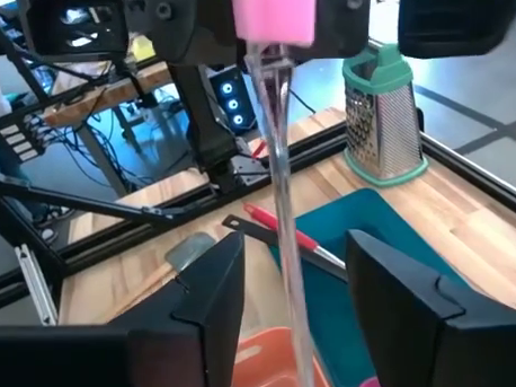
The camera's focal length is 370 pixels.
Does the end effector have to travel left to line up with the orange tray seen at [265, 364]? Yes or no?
Yes
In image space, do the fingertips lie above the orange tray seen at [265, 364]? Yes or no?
Yes
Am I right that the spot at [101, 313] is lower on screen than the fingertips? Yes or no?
Yes
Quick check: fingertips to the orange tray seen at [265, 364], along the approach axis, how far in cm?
About 23.1 cm
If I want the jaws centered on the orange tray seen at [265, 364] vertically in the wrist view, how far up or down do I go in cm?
Down: 29.1 cm
